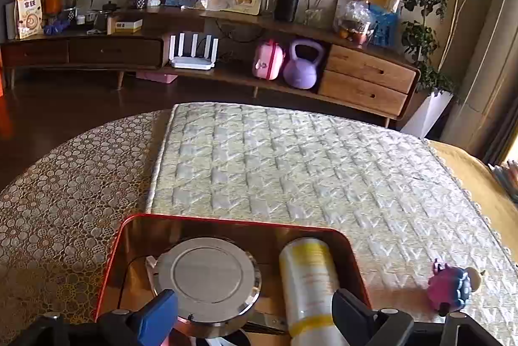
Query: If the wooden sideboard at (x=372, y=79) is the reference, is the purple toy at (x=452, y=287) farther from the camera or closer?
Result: closer
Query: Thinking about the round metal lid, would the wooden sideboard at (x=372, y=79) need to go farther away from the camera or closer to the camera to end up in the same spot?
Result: closer
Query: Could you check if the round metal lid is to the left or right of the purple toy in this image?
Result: left
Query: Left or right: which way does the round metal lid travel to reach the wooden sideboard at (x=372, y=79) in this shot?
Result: right
